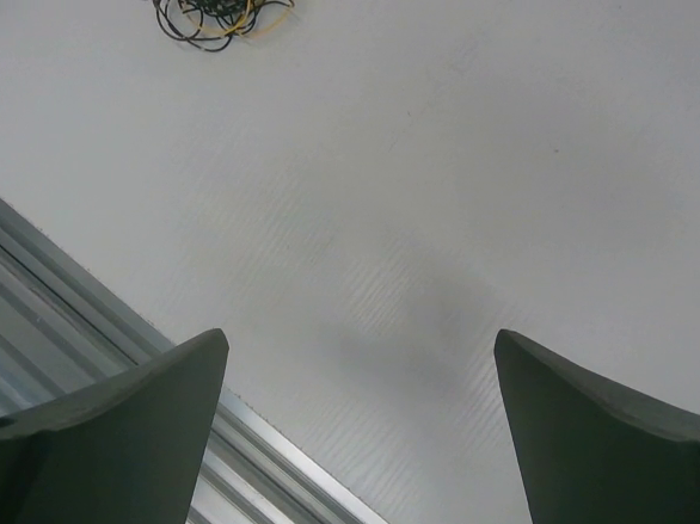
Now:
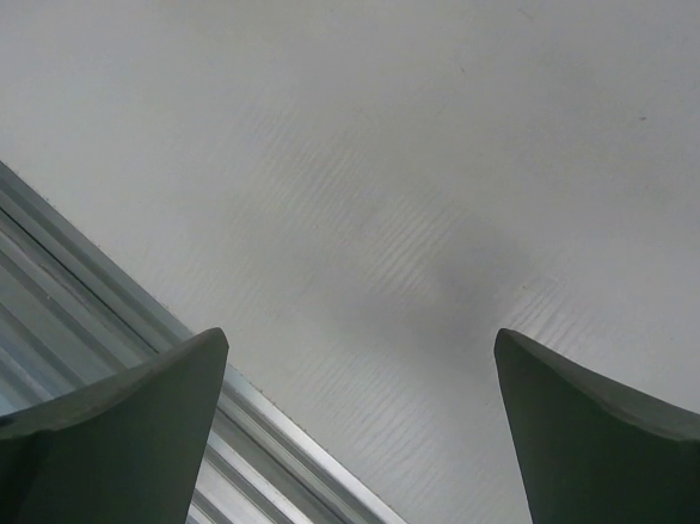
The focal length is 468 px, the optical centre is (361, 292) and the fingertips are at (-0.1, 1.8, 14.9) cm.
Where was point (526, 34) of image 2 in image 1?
[459, 84]
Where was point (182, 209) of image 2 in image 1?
[165, 236]
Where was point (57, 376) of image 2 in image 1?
[47, 394]
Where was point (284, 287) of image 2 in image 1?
[261, 304]
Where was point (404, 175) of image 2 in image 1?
[364, 204]
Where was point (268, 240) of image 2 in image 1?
[244, 262]
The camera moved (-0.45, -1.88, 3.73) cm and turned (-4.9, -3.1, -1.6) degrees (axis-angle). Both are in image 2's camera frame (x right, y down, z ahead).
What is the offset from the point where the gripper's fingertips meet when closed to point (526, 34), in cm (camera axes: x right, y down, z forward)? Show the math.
In image 1: (459, 84)
Lens distortion: small
Corrected for the turn = (459, 84) rotated by (4.9, 3.1, 1.6) degrees = (497, 34)
Parallax in x = 497 - 526 = -29 px
Pixels from centre = 497 - 361 = 136 px
Depth = (focal length * move right - pixels from centre * move ahead) / parallax = (468 * (-0.45) - 136 * 3.73) / (-29) = (-210.6 - 507.28) / (-29) = -717.88 / (-29) = 24.8 cm
Right of the camera ≈ 8.9 cm
Down from the camera ≈ -13.9 cm
From the fingertips = (right, down, depth) - fingertips = (8.9, -13.9, 24.8) - (-0.1, 1.8, 14.9) = (9.0, -15.7, 9.9) cm
Between the fingers? no
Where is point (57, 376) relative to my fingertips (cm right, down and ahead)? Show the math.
In image 1: (47, 394)
Lens distortion: small
Corrected for the turn = (47, 394) rotated by (4.9, 3.1, 1.6) degrees = (84, 342)
Parallax in y = 342 - 376 = -34 px
Pixels from centre = 342 - 292 = 50 px
Depth = (focal length * move down - pixels from centre * move ahead) / parallax = (468 * (-1.88) - 50 * 3.73) / (-34) = (-879.84 - 186.5) / (-34) = -1066.34 / (-34) = 31.4 cm
Right of the camera ≈ -20.6 cm
Down from the camera ≈ 5.7 cm
From the fingertips = (right, down, depth) - fingertips = (-20.6, 5.7, 31.4) - (-0.1, 1.8, 14.9) = (-20.5, 3.9, 16.5) cm
Between the fingers? no
